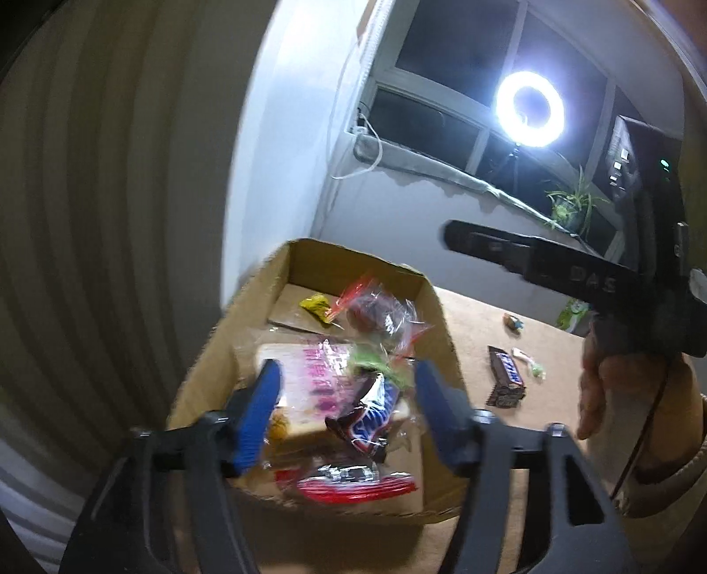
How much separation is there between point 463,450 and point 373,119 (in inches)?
63.43

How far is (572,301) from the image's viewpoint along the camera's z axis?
908mm

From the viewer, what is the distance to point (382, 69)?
1.08 meters

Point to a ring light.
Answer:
(530, 108)

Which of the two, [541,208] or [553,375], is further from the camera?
[541,208]

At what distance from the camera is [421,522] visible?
0.10 metres

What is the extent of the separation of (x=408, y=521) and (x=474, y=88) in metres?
1.77

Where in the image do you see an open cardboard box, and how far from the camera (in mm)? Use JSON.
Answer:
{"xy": [309, 261], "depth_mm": 314}

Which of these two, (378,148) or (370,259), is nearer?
(370,259)

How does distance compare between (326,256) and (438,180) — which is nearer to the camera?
(326,256)

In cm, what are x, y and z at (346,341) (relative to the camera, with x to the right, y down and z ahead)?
(-0.2, 3.7, 20.8)

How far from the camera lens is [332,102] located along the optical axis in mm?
388

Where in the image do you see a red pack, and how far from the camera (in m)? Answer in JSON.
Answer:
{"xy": [354, 486], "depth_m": 0.098}

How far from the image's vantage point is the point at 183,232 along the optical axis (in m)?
0.14

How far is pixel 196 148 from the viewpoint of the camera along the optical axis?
113 mm

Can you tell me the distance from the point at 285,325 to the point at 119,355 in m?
0.19

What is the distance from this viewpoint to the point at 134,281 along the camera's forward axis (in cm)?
16.6

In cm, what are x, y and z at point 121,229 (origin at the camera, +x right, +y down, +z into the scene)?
(-16.6, -4.7, 14.3)

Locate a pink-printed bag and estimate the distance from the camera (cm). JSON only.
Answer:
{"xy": [318, 375], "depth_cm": 17.5}

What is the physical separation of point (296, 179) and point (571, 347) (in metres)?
0.61

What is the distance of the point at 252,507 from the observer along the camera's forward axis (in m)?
0.12
